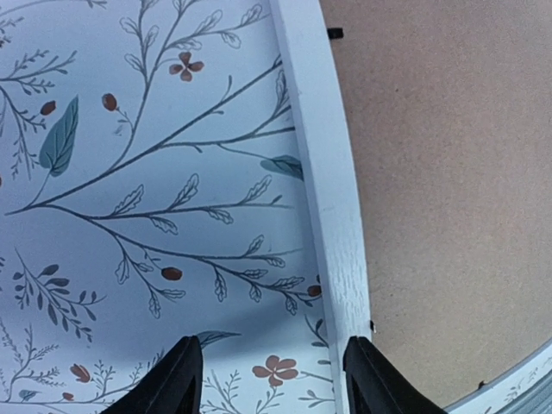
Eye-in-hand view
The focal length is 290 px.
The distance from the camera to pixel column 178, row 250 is 10.7 centimeters.
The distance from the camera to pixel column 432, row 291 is 11.3 centimeters.
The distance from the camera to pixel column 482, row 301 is 11.8 centimeters.
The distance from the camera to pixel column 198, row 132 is 10.3 centimeters.
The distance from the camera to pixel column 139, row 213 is 10.4 centimeters.
